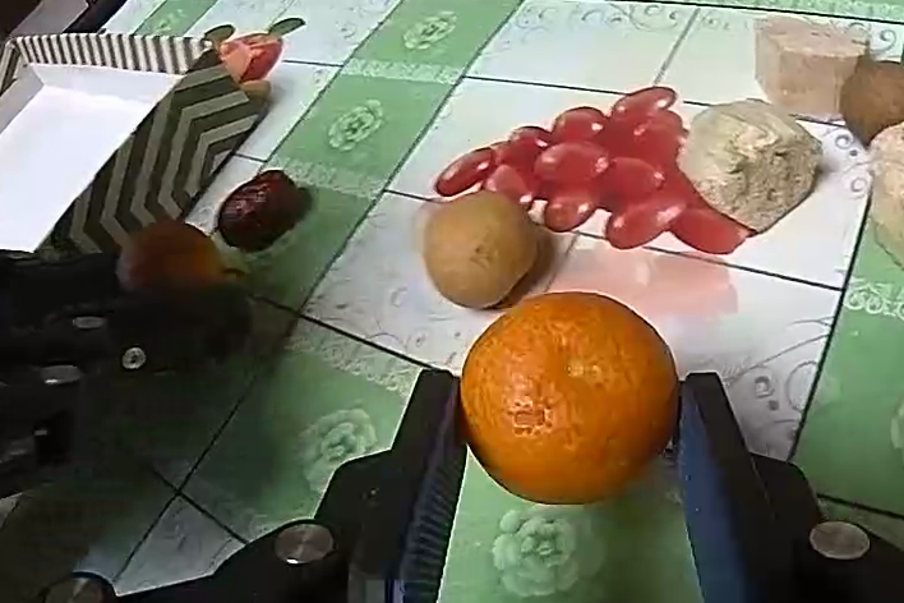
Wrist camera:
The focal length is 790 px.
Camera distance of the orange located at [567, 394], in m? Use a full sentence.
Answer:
The z-distance from the camera to the orange located at [567, 394] is 0.11m.
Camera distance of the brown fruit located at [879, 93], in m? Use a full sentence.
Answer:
The z-distance from the camera to the brown fruit located at [879, 93] is 0.17m.
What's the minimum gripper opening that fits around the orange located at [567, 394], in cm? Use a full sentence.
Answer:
The width across the orange located at [567, 394] works out to 3cm.
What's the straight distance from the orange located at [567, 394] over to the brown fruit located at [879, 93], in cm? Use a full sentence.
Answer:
Taking depth into account, the orange located at [567, 394] and the brown fruit located at [879, 93] are 11cm apart.
